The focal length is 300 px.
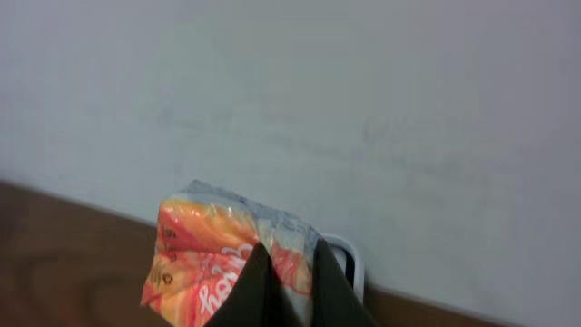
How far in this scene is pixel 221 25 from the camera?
225 mm

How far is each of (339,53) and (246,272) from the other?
0.575 feet

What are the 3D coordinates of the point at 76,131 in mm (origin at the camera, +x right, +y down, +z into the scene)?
(-229, -34, 316)

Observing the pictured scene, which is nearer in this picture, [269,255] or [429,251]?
[269,255]

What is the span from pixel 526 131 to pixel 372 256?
152 mm

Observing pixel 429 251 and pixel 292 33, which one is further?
pixel 429 251

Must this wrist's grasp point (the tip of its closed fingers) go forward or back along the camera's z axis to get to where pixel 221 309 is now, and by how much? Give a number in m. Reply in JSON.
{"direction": "back", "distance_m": 0.033}

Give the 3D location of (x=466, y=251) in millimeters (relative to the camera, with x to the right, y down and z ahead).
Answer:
(144, 72, 236)

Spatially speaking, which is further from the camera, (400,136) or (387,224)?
(387,224)

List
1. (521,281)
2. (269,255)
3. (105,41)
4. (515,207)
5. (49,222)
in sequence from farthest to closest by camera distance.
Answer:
(49,222) > (105,41) > (521,281) > (515,207) > (269,255)

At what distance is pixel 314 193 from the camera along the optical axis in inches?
10.15

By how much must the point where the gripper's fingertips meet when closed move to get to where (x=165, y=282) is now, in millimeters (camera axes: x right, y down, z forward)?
(-42, 6, 6)

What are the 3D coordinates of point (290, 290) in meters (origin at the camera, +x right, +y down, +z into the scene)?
(0.001, 0.034, 0.078)

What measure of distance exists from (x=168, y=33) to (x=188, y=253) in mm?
207

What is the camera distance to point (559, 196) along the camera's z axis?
0.657ft

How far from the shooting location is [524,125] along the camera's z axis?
0.625 ft

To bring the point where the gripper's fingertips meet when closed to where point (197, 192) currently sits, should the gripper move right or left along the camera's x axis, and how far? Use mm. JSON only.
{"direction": "left", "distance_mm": 31}

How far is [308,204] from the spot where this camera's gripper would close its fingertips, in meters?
0.171

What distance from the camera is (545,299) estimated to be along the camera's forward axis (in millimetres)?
232

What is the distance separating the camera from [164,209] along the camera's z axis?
9.7 centimetres

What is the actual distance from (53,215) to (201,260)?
41.3 cm

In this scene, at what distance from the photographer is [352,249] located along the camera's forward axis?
0.728 ft

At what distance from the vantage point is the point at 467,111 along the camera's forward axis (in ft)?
0.648

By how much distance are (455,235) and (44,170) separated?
45.4 cm

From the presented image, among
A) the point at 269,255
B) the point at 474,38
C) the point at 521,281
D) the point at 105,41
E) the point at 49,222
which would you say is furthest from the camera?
the point at 49,222

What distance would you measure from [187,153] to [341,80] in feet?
0.528

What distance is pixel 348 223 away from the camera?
259 mm
